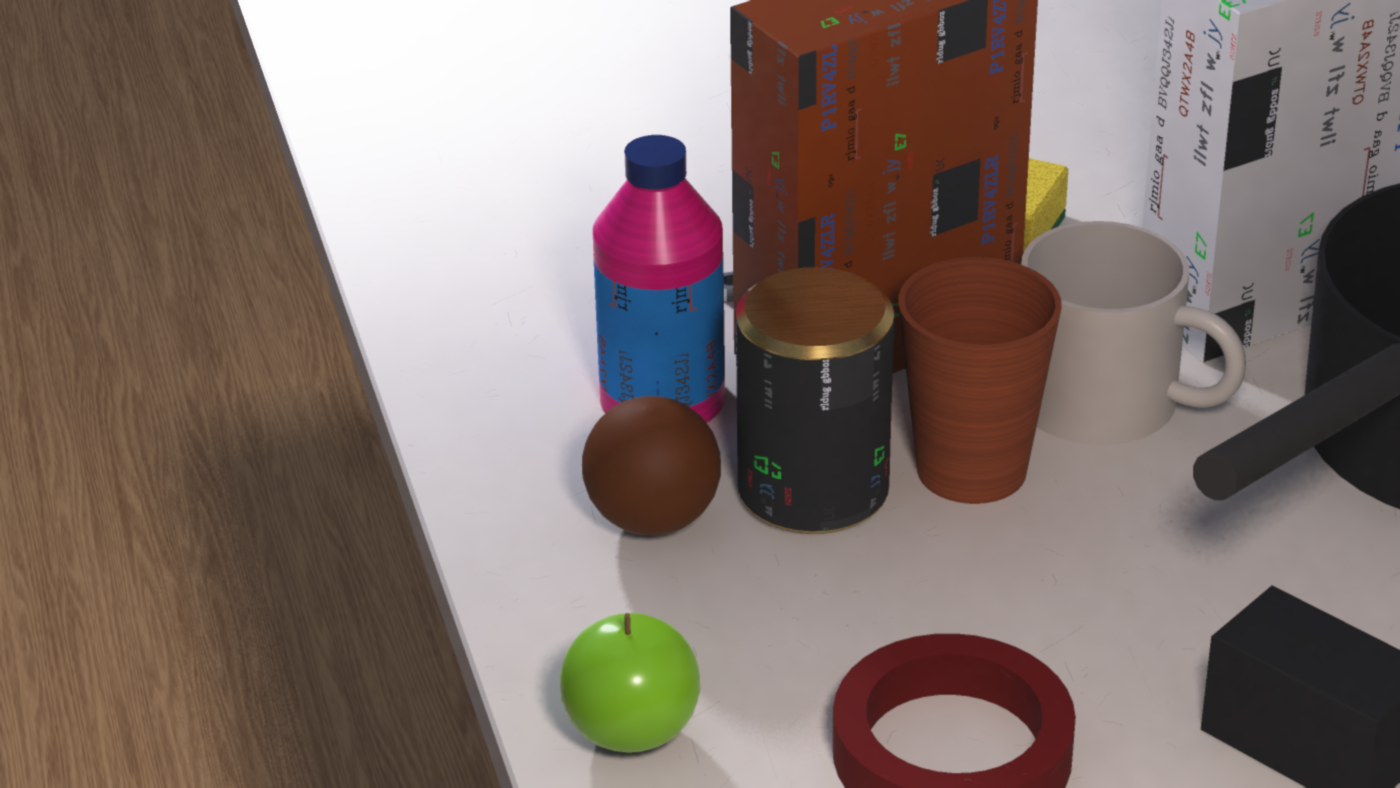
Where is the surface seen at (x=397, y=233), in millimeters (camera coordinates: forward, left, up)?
(1609, 169, 90)

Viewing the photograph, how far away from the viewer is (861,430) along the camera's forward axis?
1.352 meters

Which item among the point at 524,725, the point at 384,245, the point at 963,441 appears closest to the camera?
the point at 524,725

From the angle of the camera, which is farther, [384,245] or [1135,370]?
[384,245]

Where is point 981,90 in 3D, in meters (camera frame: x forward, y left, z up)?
(1.423, -0.139, 0.150)

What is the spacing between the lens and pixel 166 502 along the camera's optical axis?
2.633 meters

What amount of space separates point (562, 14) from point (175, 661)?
0.870 m

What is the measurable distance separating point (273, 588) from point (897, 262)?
1.202 metres

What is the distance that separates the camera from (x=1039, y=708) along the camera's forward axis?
1.252 m

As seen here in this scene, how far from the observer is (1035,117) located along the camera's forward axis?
1701 millimetres

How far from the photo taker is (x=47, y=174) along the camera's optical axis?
3.103m

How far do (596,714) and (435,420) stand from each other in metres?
0.278

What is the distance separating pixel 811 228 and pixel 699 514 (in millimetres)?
153

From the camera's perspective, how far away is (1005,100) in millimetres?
1435

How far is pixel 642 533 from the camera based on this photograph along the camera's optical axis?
1369 mm

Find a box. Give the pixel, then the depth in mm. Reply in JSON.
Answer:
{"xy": [878, 136], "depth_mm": 1400}

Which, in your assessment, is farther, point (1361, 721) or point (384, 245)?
point (384, 245)

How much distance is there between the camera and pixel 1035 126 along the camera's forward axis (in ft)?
5.552
